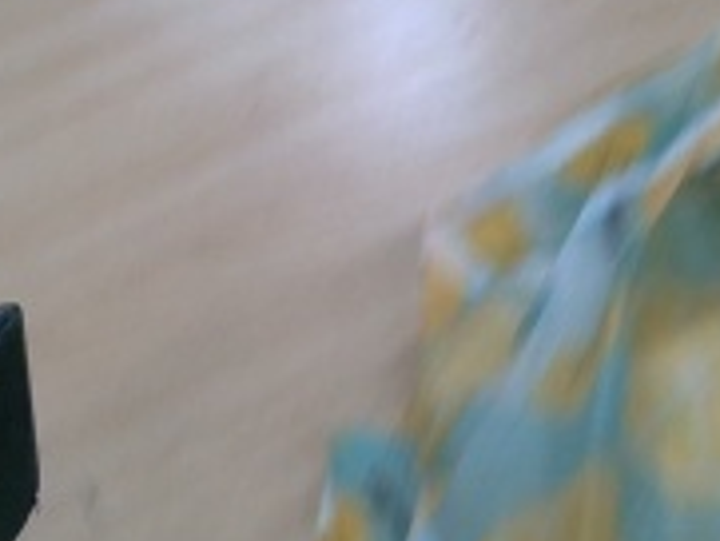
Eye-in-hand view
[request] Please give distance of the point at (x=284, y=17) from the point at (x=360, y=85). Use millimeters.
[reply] about 61 millimeters
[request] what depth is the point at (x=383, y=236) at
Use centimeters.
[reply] about 29.0 centimeters
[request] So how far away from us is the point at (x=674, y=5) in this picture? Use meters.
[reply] about 0.362 meters
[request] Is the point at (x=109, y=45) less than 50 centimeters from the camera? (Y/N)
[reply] Y
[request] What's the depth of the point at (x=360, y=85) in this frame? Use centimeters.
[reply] about 34.4 centimeters
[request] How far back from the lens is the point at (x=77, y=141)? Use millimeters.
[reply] about 334 millimeters
